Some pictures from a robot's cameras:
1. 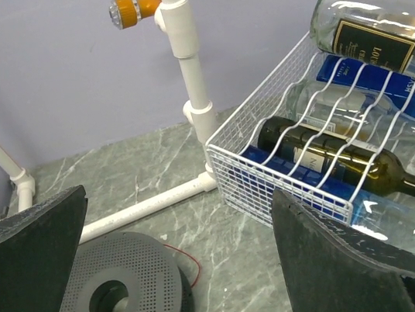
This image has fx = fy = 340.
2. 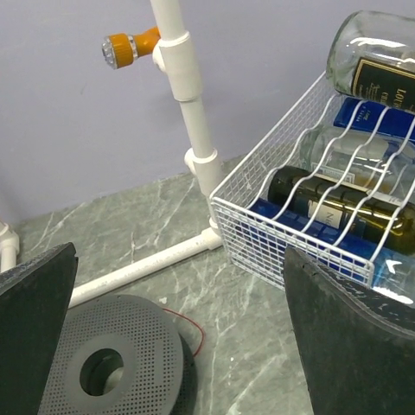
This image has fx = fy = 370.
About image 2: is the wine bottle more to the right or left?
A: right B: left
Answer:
A: right
